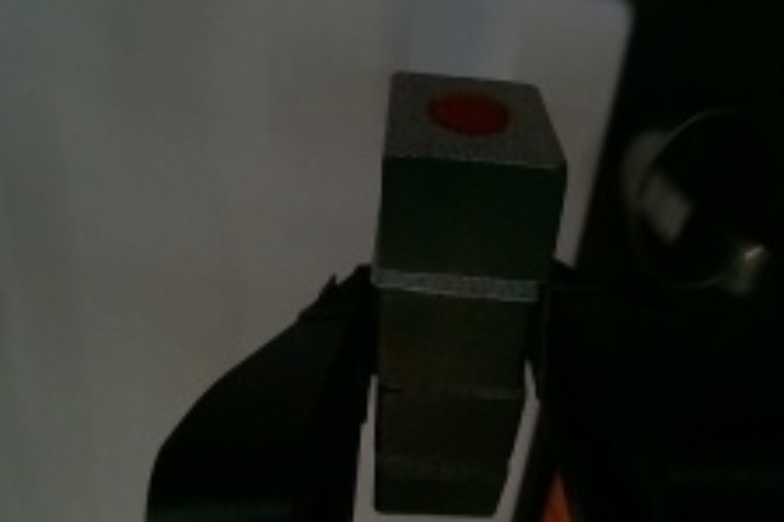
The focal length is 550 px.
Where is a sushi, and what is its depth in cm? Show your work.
Position in the image: (467, 246)
Edges: (380, 291), (534, 306)
Apparent size = √((534 - 380)² + (306 - 291)²) = 155 px
Physical size ≈ 3.5 cm
Depth = focal length × physical size / apparent size = 550 × 3.5 / 155 = 12.4 cm
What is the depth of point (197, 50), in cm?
22.7
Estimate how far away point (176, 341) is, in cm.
27.6
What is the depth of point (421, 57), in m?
0.23
